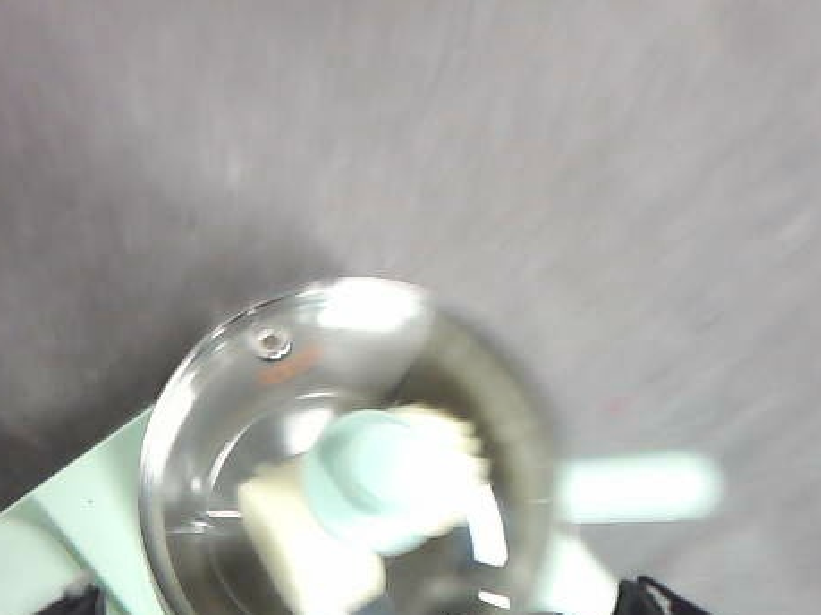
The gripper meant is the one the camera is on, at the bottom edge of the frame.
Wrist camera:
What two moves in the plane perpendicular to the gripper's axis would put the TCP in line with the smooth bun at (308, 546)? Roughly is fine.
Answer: 2 centimetres to the left; 8 centimetres down
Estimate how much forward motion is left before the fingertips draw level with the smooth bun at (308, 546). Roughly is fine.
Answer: 15 centimetres
